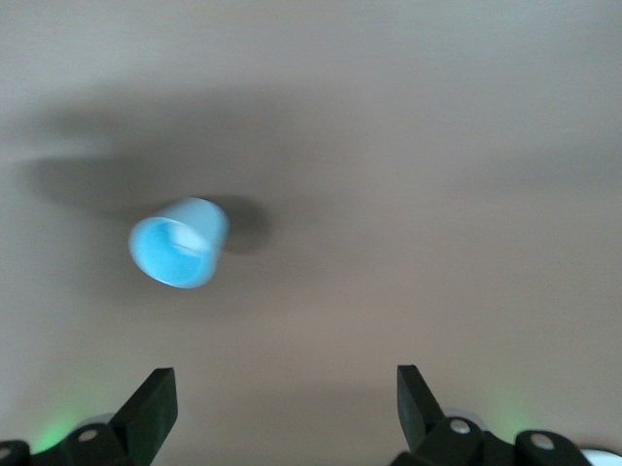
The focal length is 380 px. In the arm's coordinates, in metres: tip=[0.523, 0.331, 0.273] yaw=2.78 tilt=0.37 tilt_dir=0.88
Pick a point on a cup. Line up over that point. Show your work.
Cup: at (176, 245)
Spot straight below the gripper: (332, 177)
Error right in the picture ≈ -0.159 m
Error up in the picture ≈ -0.060 m
Picture right, in the arm's axes = (cos(yaw), sin(yaw)) = (cos(2.78), sin(2.78)) = (-0.935, 0.354)
Picture up, in the arm's axes = (-sin(yaw), cos(yaw)) = (-0.354, -0.935)
Move = error right × picture right + error up × picture up = -0.159 × (-0.935, 0.354) + (-0.060) × (-0.354, -0.935) = (0.170, 0.000) m
Target = tip + move = (0.523, 0.331) + (0.170, 0.000) = (0.693, 0.331) m
Length of the move = √(0.170² + 0.000²) = 0.170 m
Already lined up (within 0.02 m)? 0.170 ≥ 0.02, so no
